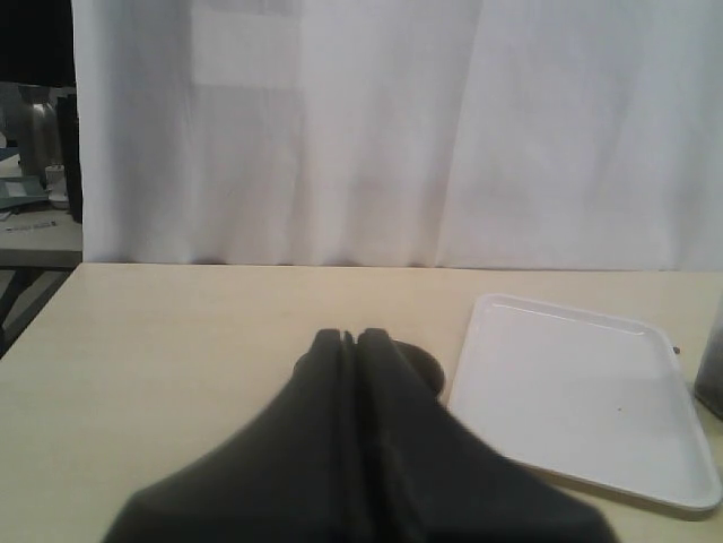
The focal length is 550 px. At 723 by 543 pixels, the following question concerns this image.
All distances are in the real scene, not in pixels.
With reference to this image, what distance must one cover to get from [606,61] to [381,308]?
0.316 meters

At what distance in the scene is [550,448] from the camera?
0.383m

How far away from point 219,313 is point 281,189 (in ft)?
0.468

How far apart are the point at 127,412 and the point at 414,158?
0.346 metres

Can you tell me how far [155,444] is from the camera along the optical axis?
373mm

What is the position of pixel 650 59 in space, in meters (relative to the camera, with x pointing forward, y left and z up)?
(0.532, -0.275, 0.177)

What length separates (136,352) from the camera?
0.462 meters

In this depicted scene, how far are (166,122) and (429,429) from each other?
1.689ft

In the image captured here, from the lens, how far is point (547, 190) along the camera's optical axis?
23.31 inches

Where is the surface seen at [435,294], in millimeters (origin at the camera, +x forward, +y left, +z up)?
(575, -79, -50)

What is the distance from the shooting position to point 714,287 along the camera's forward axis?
626 millimetres

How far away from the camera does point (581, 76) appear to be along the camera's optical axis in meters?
0.535

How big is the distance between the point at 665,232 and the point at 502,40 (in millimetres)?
298

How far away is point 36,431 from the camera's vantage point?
0.377 metres

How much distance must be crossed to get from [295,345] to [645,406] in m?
0.280

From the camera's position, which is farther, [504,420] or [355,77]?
[355,77]

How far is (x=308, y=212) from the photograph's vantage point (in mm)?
590

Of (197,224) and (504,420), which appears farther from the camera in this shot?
(197,224)

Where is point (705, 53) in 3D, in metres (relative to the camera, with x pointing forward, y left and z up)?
(0.533, -0.329, 0.183)

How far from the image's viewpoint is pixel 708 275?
653mm

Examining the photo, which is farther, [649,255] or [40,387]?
[649,255]
